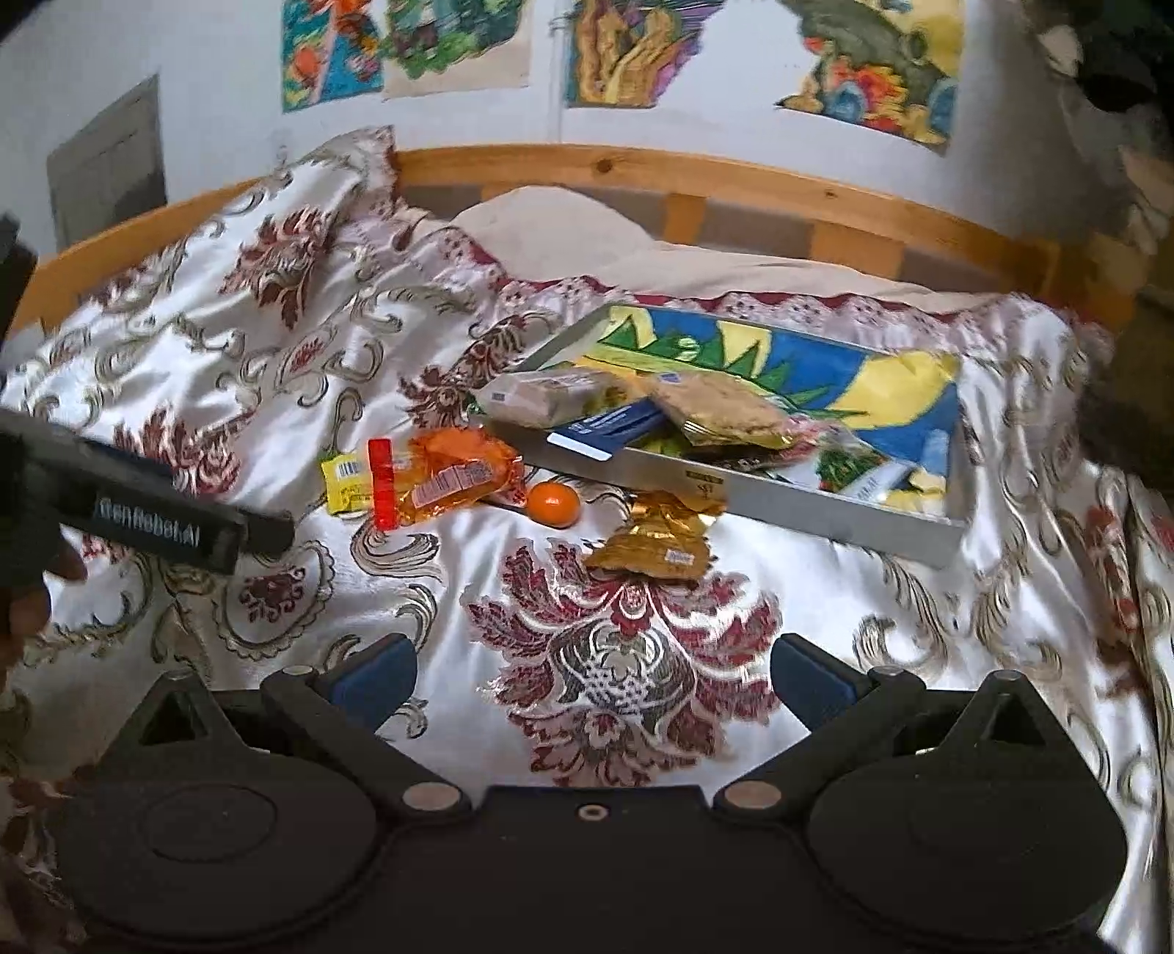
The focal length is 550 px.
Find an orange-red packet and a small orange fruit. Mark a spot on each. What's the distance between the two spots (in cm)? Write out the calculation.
Orange-red packet: pixel (446, 468), depth ≈ 33.6 cm
Small orange fruit: pixel (552, 501), depth ≈ 34.1 cm
Difference across the image ≈ 7.0 cm
Depth difference = 34.1 - 33.6 = 0.5 cm
Distance = sqrt(difference across the image^2 + depth difference^2) = sqrt(7.0^2 + 0.5^2) = 7.0 cm
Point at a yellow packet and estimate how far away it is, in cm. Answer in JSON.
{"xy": [348, 475], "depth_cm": 34.5}
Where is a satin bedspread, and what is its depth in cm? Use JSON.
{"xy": [389, 310], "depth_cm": 49.2}
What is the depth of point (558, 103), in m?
0.62
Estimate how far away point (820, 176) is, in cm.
54.8
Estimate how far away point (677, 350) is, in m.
0.52
